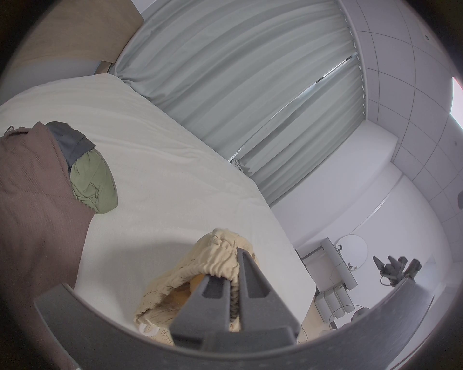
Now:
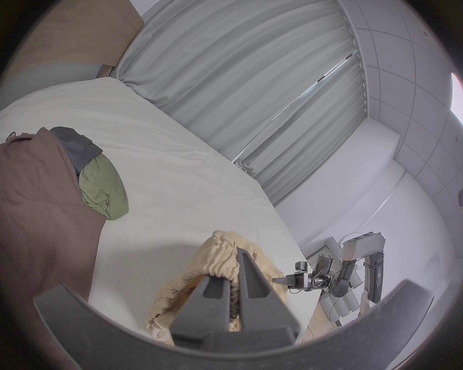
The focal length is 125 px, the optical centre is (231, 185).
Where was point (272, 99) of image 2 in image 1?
[270, 99]
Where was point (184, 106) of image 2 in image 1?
[181, 103]
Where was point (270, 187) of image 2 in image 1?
[266, 187]
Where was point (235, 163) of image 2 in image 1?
[231, 162]
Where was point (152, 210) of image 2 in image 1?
[141, 205]
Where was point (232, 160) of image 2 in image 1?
[228, 159]
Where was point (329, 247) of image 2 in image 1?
[324, 248]
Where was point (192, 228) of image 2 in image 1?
[182, 225]
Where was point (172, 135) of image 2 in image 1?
[167, 132]
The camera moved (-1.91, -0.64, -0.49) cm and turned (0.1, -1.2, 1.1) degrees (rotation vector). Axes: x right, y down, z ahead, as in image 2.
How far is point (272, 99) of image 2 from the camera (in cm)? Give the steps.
Match in image 1: (270, 99)
Lens distortion: too large to triangulate
Depth by eye ≈ 104.4 cm
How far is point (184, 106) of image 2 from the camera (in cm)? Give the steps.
Match in image 1: (181, 103)
Lens distortion: too large to triangulate
Depth by eye ≈ 89.9 cm
